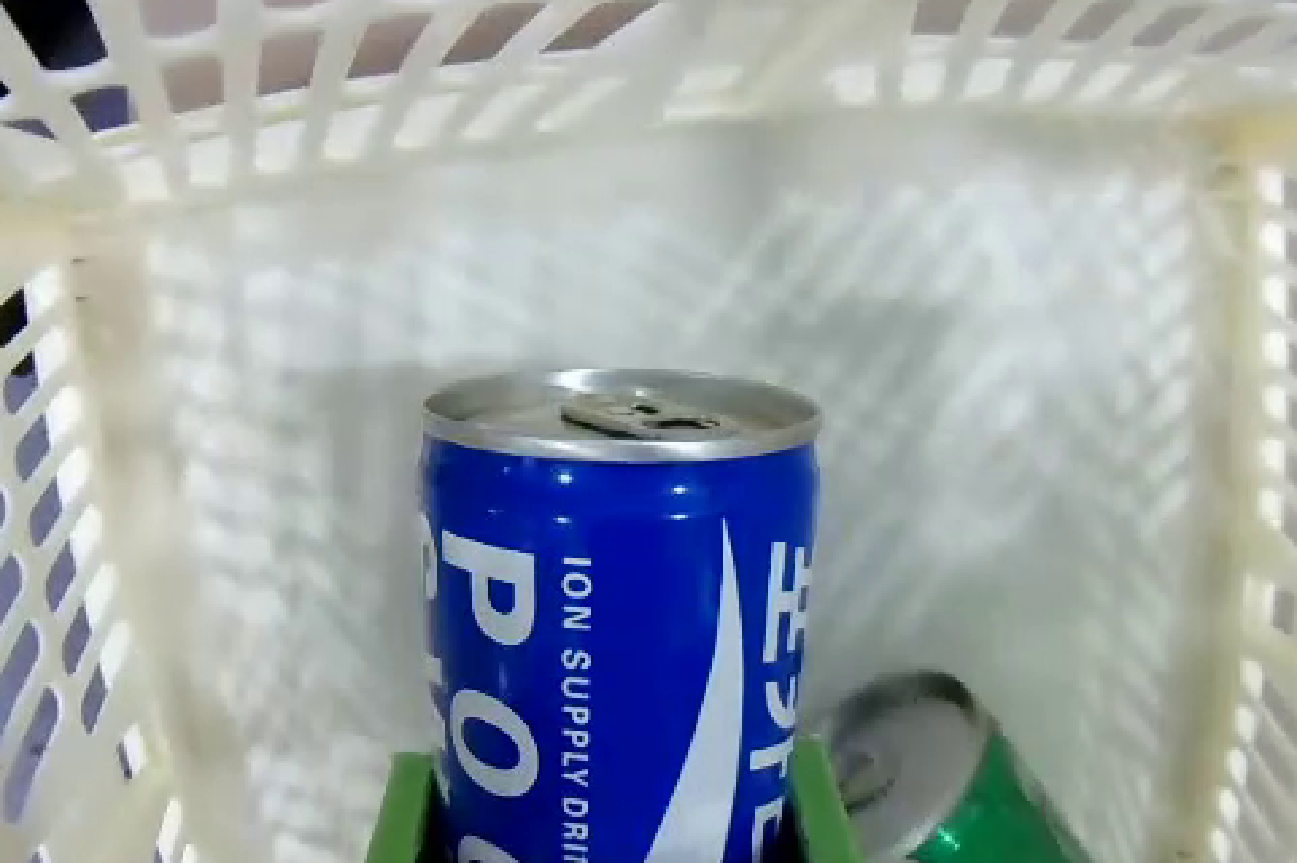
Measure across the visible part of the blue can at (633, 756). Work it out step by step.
True size ≈ 4.3 cm
Edges: (447, 750), (786, 762)
Size in pixels = √((786 - 447)² + (762 - 750)²) = 339 px
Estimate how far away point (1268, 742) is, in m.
0.181
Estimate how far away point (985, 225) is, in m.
0.174
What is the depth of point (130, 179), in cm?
14.1
